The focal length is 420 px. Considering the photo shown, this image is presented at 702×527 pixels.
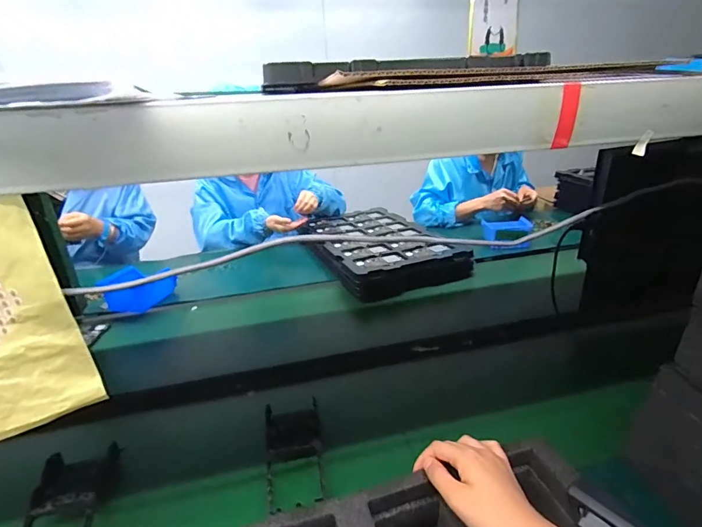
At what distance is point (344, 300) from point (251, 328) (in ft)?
0.76

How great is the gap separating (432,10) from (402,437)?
238.3cm

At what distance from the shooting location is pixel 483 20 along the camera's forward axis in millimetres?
2365

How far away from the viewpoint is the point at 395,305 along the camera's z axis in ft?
3.38

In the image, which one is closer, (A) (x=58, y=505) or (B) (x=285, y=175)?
(A) (x=58, y=505)

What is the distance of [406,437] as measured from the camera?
1.950 feet

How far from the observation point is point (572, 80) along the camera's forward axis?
0.32m

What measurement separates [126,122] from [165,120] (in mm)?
24

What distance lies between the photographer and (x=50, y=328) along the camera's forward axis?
12.54 inches

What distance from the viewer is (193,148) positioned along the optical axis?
28.2cm

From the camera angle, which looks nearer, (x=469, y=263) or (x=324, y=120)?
(x=324, y=120)

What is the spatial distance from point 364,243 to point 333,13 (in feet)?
5.32

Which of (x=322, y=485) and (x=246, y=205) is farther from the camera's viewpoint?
(x=246, y=205)

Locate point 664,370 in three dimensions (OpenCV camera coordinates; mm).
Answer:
(360, 122, 464)

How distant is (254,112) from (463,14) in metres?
2.52

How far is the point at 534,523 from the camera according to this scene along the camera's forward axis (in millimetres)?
355

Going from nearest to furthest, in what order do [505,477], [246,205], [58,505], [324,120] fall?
1. [324,120]
2. [505,477]
3. [58,505]
4. [246,205]

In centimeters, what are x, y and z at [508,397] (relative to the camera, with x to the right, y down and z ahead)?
(29.1, 24.7, 75.6)

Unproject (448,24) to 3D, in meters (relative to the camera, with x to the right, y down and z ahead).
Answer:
(0.556, -1.342, 2.320)

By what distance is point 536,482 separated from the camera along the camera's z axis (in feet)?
1.50

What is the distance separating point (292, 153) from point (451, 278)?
0.84 meters

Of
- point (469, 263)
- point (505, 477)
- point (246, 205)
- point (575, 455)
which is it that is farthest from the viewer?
point (246, 205)

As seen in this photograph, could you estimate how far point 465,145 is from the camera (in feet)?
1.06
